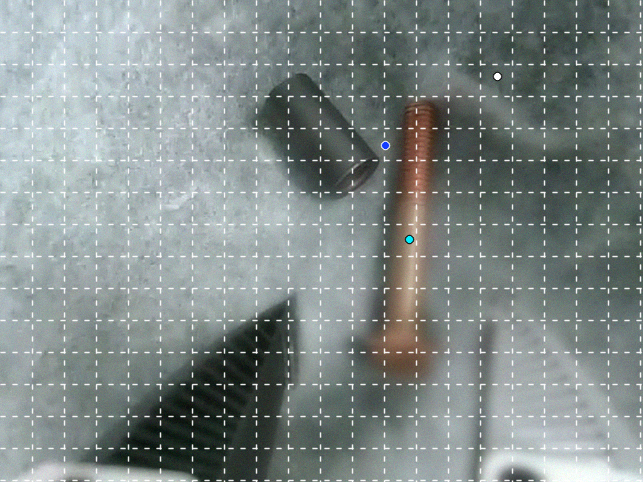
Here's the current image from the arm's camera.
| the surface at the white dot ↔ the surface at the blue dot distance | 4 cm |
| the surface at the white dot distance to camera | 15 cm |
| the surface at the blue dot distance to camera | 16 cm |
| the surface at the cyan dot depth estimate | 15 cm |
